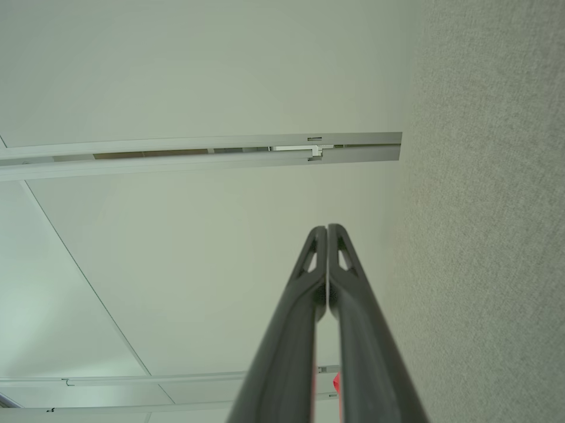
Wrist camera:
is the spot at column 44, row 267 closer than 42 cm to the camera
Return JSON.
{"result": false}
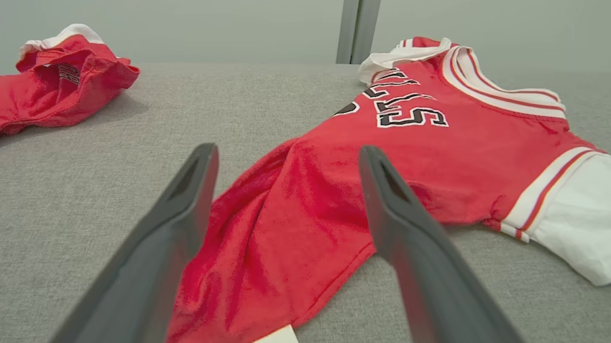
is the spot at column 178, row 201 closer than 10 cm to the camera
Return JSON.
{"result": true}
